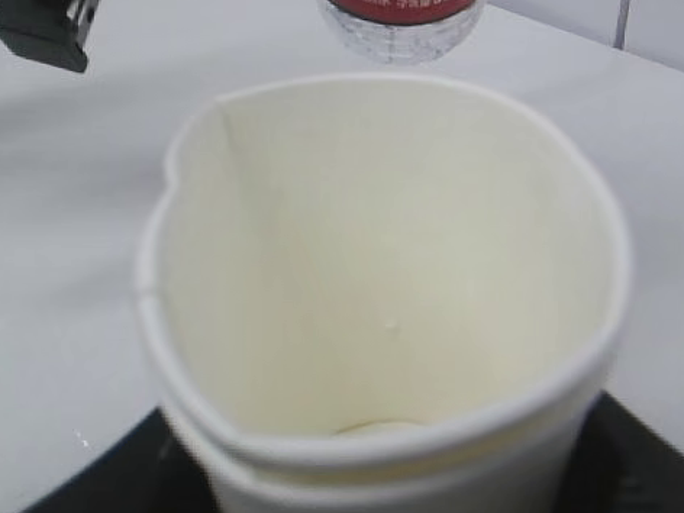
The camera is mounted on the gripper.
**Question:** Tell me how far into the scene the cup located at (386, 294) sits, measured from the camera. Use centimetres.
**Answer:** 13.8

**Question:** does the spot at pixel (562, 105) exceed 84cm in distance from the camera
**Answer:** no

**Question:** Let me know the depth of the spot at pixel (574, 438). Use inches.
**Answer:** 3.6

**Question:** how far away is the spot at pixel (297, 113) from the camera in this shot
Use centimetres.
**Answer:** 11.7

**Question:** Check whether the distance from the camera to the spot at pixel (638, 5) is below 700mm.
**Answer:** yes

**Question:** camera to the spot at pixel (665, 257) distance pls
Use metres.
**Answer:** 0.272

